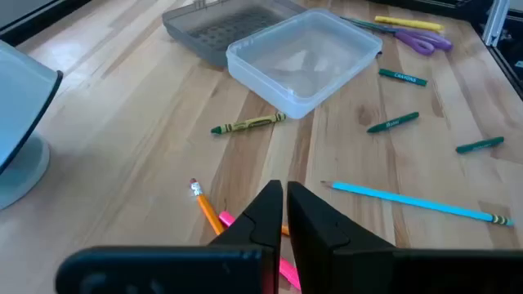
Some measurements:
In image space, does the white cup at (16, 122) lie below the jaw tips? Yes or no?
no
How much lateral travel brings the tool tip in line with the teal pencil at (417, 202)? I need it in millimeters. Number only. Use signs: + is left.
-142
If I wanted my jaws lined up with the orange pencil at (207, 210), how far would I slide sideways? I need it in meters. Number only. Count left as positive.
0.059
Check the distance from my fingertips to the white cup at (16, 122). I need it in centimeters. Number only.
18.3
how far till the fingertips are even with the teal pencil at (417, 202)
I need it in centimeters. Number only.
13.2
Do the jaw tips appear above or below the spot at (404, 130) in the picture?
below
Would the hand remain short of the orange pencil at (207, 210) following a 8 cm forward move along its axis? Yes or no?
yes
